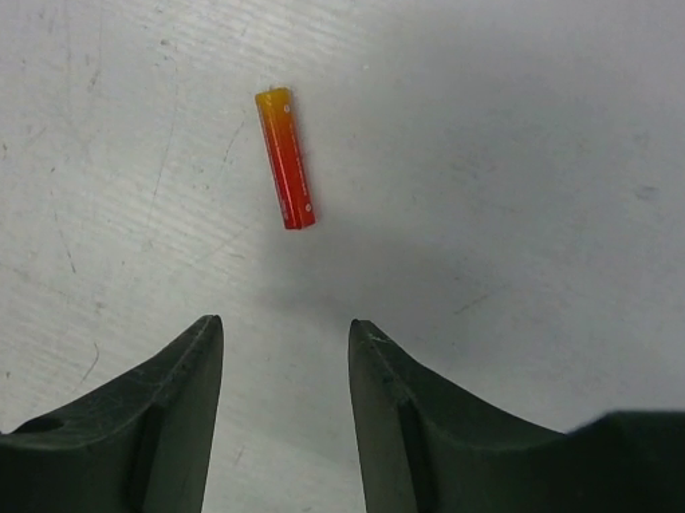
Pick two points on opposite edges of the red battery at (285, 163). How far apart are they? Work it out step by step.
Physical size ~ 4.2 cm
Edge pixels: (271, 90), (299, 228)
Size in pixels = sqrt((299 - 271)**2 + (228 - 90)**2) = 141 px
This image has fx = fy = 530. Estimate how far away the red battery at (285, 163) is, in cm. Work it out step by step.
Distance = focal length * physical size / size in pixels = 530 * 4.2 / 141 = 15.8 cm
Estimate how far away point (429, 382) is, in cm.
9.7
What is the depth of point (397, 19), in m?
0.152
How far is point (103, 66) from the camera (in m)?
0.167
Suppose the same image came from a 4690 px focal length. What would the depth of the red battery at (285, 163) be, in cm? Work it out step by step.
Distance = focal length * physical size / size in pixels = 4690 * 4.2 / 141 = 139.7 cm
